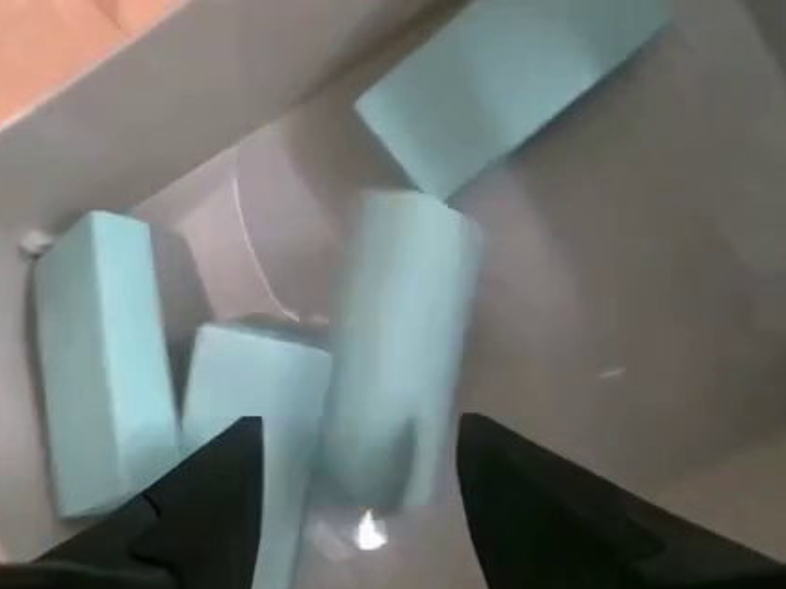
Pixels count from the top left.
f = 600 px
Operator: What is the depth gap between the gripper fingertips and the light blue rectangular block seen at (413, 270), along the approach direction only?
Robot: Approximately 1.6 centimeters
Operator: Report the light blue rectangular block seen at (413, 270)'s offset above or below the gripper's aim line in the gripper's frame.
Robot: Up by 2.7 centimeters
